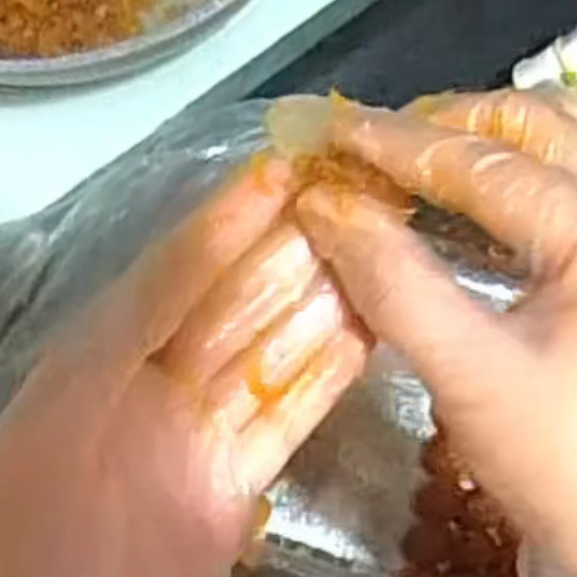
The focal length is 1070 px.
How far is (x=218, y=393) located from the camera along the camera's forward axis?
28.2 centimetres

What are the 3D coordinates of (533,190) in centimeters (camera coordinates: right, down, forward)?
(5.7, -2.3, 25.5)

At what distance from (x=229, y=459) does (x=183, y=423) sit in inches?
0.62

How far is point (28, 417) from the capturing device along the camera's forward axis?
0.778 ft

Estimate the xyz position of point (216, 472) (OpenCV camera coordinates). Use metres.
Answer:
(-0.019, 0.048, 0.277)

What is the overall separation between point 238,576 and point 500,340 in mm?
288

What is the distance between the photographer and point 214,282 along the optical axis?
0.924ft

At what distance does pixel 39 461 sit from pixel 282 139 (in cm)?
10.8

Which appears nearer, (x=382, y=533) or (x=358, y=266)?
(x=358, y=266)

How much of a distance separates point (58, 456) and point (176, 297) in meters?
0.049

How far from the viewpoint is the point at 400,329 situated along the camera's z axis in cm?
26.4

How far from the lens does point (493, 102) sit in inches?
10.96

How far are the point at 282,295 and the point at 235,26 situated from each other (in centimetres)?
26.9

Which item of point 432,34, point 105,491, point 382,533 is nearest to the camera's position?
point 105,491

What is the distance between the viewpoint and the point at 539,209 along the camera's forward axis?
253mm

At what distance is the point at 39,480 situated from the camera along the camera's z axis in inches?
9.32

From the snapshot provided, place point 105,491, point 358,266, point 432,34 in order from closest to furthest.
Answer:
point 105,491
point 358,266
point 432,34

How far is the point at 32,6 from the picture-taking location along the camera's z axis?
473mm

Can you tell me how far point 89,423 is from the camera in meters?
0.243

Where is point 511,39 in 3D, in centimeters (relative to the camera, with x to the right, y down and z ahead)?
(11.5, -12.8, 56.4)

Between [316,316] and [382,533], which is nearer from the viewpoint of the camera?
[316,316]
